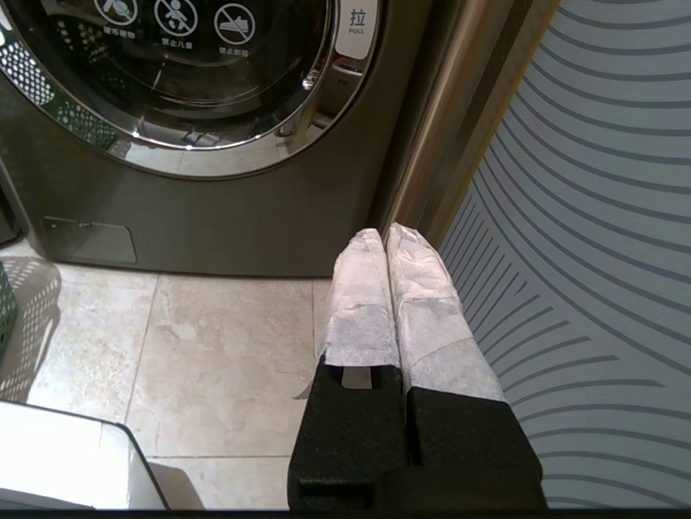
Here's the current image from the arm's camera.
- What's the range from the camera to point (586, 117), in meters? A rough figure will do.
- Close to 0.24m.
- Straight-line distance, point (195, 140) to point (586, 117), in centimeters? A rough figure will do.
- The distance is about 63cm.
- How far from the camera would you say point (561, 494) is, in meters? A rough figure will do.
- That's 0.25m.
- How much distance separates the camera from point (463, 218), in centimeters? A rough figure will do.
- 39cm or so.
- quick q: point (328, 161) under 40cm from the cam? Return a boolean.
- False
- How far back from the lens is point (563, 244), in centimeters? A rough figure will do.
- Estimated at 26cm.
